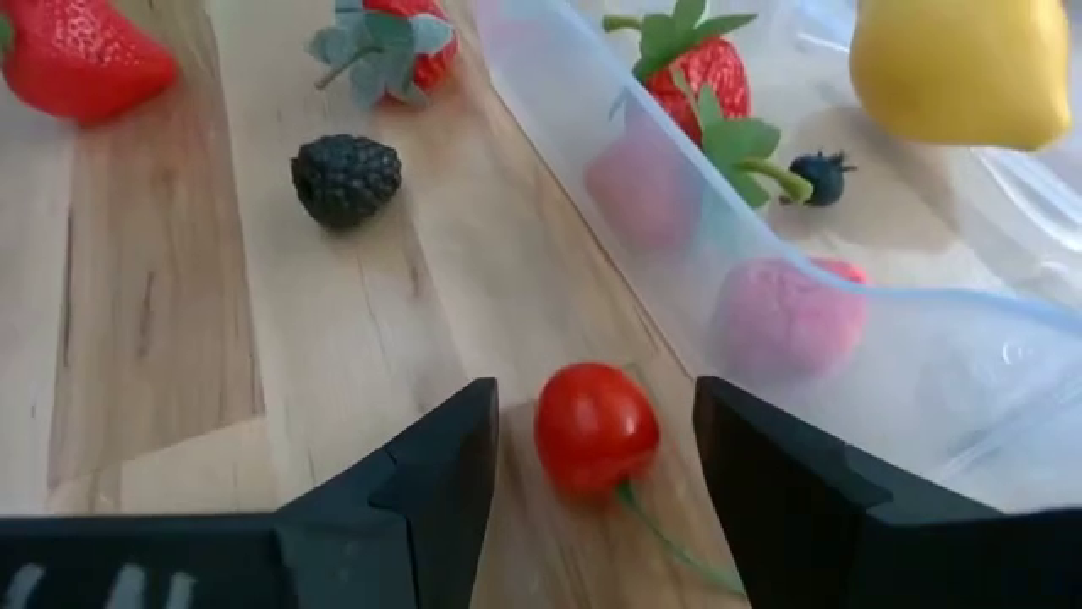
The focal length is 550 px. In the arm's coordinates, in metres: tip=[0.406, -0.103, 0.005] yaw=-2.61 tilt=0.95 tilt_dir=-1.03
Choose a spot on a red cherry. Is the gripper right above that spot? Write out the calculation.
Red cherry: at (594, 428)
Where the gripper would land: (602, 400)
Gap right in the image ≈ -0.002 m
Gap up in the image ≈ -0.007 m
Image right, in the arm's axes = (cos(yaw), sin(yaw)) = (cos(-2.61), sin(-2.61)) = (-0.862, -0.507)
Image up, in the arm's axes = (-sin(yaw), cos(yaw)) = (0.507, -0.862)
Move = gap right · image right + gap up · image up = -0.002 · (-0.862, -0.507) + (-0.007) · (0.507, -0.862) = (-0.002, 0.007) m
Target = tip + move = (0.406, -0.103) + (-0.002, 0.007) = (0.404, -0.096) m
Distance to move = √((-0.002)² + 0.007²) = 0.007 m
Lined up (within 0.02 m)? 0.007 < 0.02, so yes
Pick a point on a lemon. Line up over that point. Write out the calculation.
Lemon: at (957, 63)
Where the gripper would land: (602, 400)
Gap right in the image ≈ 0.087 m
Gap up in the image ≈ 0.077 m
Image right, in the arm's axes = (cos(yaw), sin(yaw)) = (cos(-2.61), sin(-2.61)) = (-0.862, -0.507)
Image up, in the arm's axes = (-sin(yaw), cos(yaw)) = (0.507, -0.862)
Move = gap right · image right + gap up · image up = 0.087 · (-0.862, -0.507) + 0.077 · (0.507, -0.862) = (-0.036, -0.110) m
Target = tip + move = (0.406, -0.103) + (-0.036, -0.110) = (0.370, -0.213) m
Distance to move = √((-0.036)² + (-0.110)²) = 0.116 m
Lined up to begin with (within 0.02 m)? 0.116 ≥ 0.02, so no
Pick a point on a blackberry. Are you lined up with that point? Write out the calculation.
Blackberry: at (347, 178)
Where the gripper would land: (602, 400)
Gap right in the image ≈ -0.061 m
Gap up in the image ≈ 0.057 m
Image right, in the arm's axes = (cos(yaw), sin(yaw)) = (cos(-2.61), sin(-2.61)) = (-0.862, -0.507)
Image up, in the arm's axes = (-sin(yaw), cos(yaw)) = (0.507, -0.862)
Move = gap right · image right + gap up · image up = -0.061 · (-0.862, -0.507) + 0.057 · (0.507, -0.862) = (0.081, -0.018) m
Target = tip + move = (0.406, -0.103) + (0.081, -0.018) = (0.487, -0.121) m
Distance to move = √(0.081² + (-0.018)²) = 0.083 m
Lined up (within 0.02 m)? 0.083 ≥ 0.02, so no
